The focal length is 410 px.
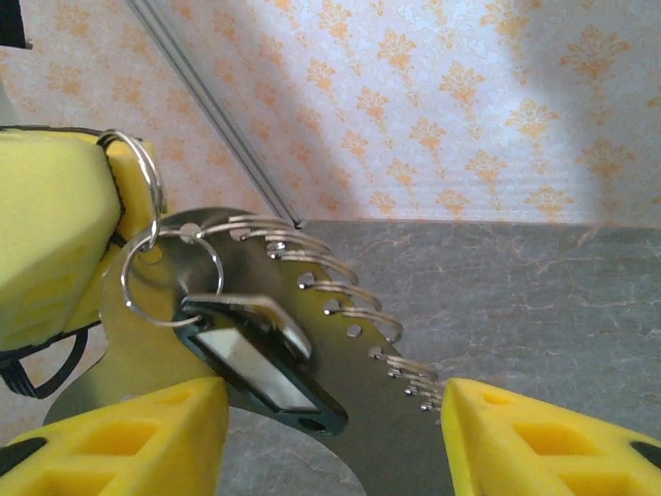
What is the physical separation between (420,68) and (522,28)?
13.0 centimetres

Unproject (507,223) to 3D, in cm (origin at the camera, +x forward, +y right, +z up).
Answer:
(60.4, 25.9, 3.1)

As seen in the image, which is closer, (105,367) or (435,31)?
(105,367)

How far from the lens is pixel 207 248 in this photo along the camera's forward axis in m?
0.08

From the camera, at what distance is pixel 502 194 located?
1.910 feet

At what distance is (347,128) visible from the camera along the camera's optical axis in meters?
0.67

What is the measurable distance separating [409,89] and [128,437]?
1.816 feet

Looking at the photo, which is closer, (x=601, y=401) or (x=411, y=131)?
(x=601, y=401)

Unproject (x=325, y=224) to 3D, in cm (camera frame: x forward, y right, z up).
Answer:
(86.0, -1.9, 4.2)

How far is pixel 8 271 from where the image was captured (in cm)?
7.3

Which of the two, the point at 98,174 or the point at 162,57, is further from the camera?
the point at 162,57

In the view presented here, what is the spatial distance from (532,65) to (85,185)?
19.22 inches

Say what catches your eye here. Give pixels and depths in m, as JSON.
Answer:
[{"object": "notched silver disc", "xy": [257, 264], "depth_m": 0.082}, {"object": "dark key", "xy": [257, 361], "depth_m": 0.079}]

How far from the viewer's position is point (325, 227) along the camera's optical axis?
0.85 metres

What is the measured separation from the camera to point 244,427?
548 millimetres

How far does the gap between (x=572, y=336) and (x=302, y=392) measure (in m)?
0.44

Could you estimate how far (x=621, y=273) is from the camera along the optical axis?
455 mm

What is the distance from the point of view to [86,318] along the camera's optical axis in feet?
0.37
